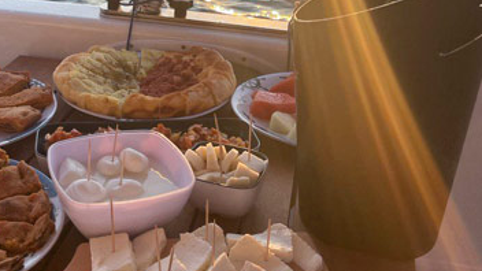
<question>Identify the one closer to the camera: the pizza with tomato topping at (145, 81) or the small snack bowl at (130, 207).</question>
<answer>small snack bowl</answer>
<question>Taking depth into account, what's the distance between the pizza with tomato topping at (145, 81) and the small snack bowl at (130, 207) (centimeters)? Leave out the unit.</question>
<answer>49.4</answer>
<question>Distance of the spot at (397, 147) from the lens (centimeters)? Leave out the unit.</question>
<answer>96.8</answer>
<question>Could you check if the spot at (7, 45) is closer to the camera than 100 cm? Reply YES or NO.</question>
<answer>NO.</answer>
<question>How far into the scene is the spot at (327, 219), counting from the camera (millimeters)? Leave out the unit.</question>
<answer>1026</answer>
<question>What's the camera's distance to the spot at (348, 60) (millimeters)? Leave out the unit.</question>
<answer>953</answer>
